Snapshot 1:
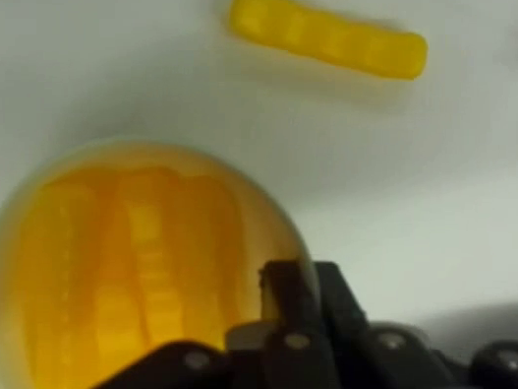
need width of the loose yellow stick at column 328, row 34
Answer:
Best guess: 1.3 centimeters.
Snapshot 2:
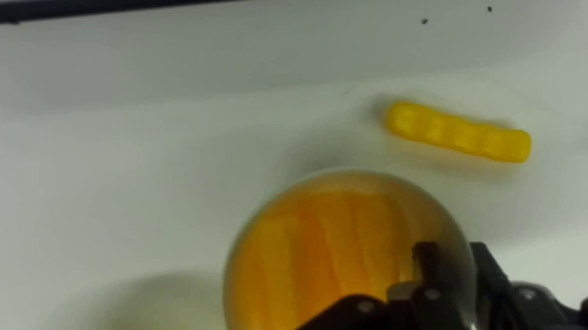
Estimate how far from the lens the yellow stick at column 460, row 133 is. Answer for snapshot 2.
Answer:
16.7 centimeters or so.
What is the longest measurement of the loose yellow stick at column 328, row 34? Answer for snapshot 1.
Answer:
Maybe 5.3 centimeters.
